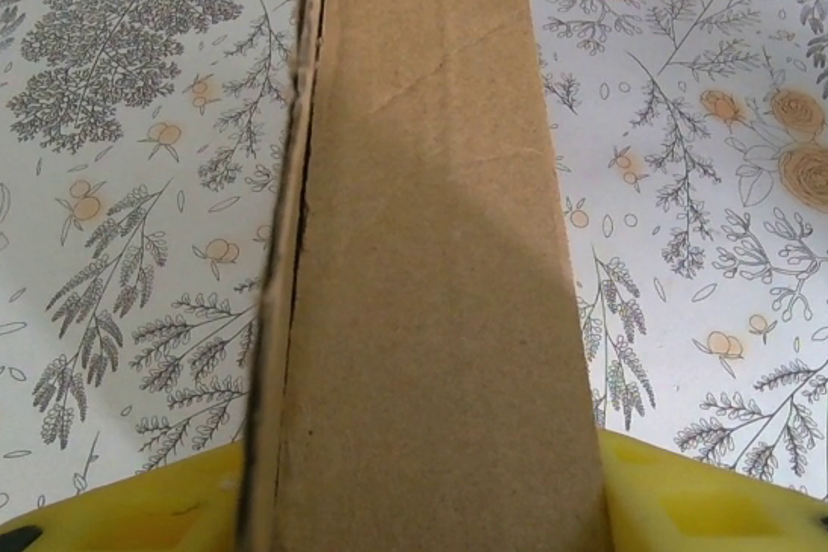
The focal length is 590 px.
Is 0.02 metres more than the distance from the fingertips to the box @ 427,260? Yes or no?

no

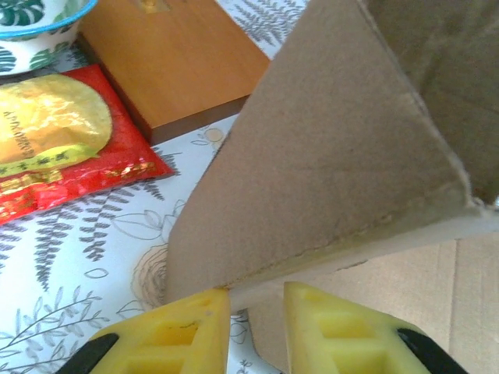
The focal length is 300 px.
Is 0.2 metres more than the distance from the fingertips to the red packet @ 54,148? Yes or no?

yes

